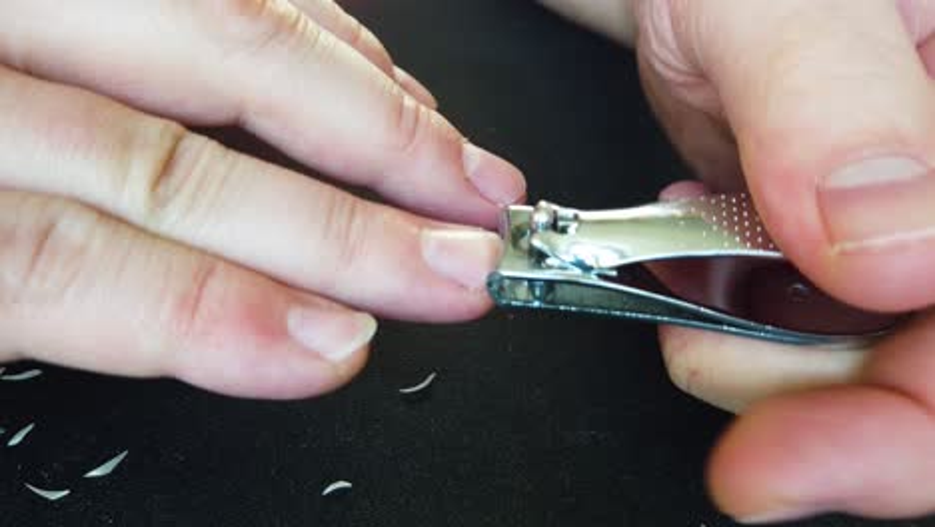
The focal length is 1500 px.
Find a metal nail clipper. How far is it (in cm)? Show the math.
Location: (672, 270)
Opposite edges: (504, 242), (896, 318)
Size in the image = sqrt((896 - 504)^2 + (318 - 242)^2) = 399 px
Physical size ≈ 5.9 cm
Distance = focal length * physical size / size in the image = 1500 * 5.9 / 399 = 22.2 cm
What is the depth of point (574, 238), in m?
0.22
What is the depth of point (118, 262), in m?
0.22
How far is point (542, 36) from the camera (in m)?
0.32
